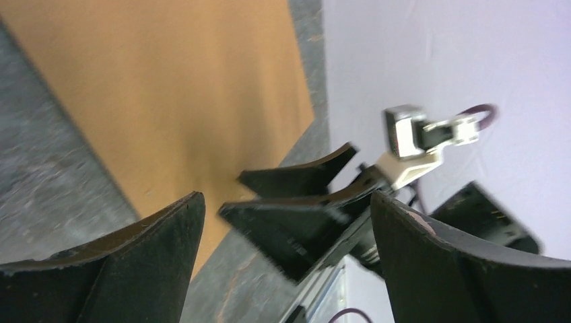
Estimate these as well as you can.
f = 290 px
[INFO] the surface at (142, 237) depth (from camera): 8.9 centimetres.
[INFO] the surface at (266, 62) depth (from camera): 34.6 centimetres.
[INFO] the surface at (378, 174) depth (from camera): 20.3 centimetres.
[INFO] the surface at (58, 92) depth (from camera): 16.2 centimetres.
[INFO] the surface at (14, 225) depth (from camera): 14.8 centimetres.
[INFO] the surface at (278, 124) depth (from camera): 37.4 centimetres.
